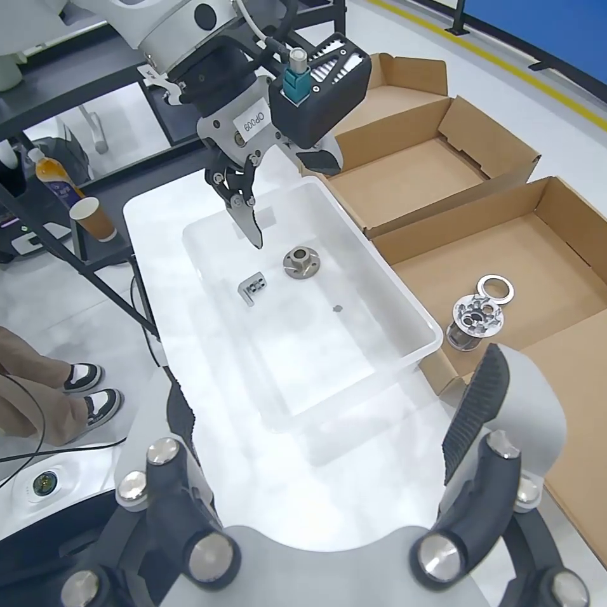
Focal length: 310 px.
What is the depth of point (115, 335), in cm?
118.4
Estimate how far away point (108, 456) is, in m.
0.60
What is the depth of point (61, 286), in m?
1.33
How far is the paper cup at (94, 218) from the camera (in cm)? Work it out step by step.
True size ≈ 15.3 cm
Edge pixels: (78, 202), (113, 237)
Apparent size = √((113 − 78)² + (237 − 202)²) = 49 px
Distance = focal length × true size ÷ apparent size = 310 × 15.3 ÷ 49 = 96.8 cm
